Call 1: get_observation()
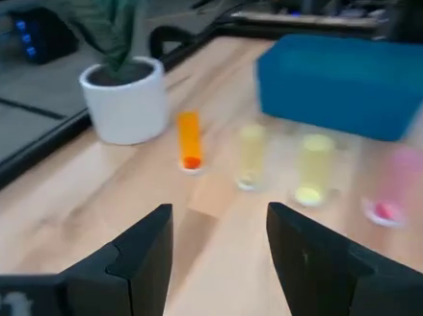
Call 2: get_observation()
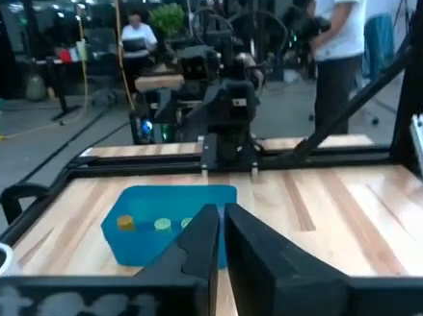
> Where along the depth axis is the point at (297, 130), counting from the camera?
About 280.6 centimetres.
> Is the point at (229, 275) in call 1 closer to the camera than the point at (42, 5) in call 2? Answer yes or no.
Yes.
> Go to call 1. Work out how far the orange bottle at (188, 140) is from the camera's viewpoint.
About 31.6 centimetres.
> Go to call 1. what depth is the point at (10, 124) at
About 200.4 centimetres.
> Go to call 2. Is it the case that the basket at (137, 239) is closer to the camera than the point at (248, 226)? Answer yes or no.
No.
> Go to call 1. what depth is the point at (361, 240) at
About 26.3 centimetres.
